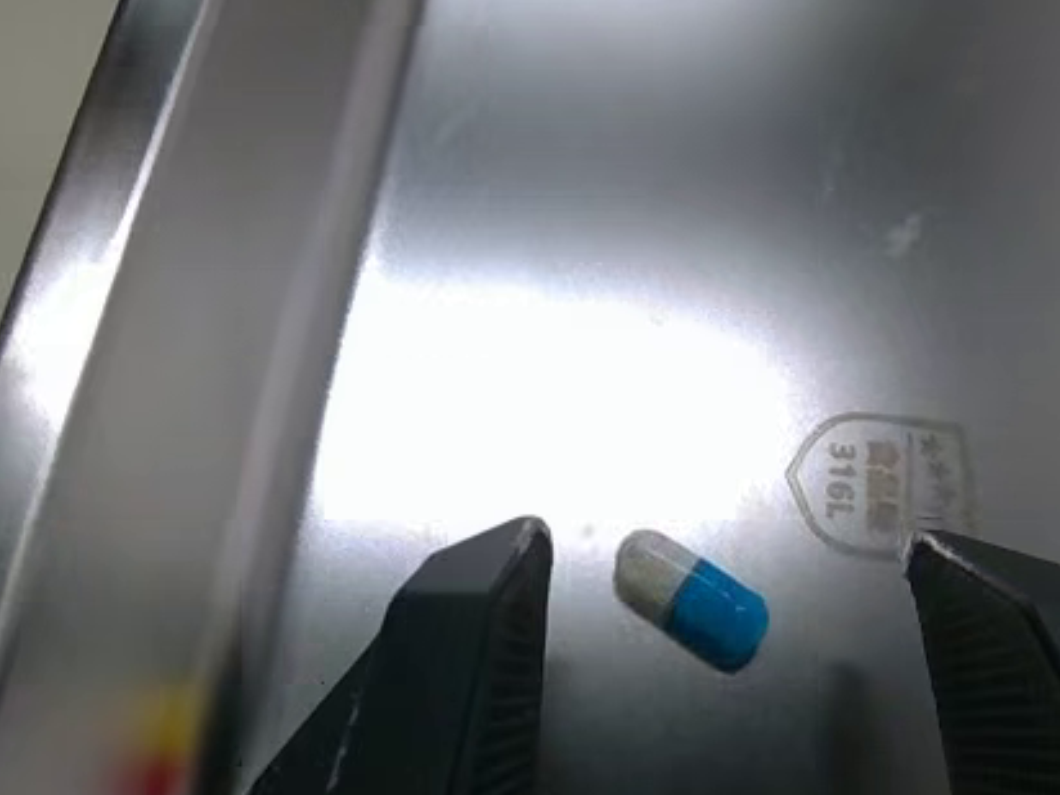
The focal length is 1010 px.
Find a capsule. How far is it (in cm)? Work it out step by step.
Pixel: (680, 593)
Edge pixels: (618, 548), (757, 645)
Size in the image = √((757 - 618)² + (645 - 548)²) = 169 px
True size ≈ 1.9 cm
Depth = focal length · true size / size in the image = 1010 · 1.9 / 169 = 11.4 cm
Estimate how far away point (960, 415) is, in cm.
12.7
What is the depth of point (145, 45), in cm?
11.1
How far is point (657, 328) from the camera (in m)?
0.13
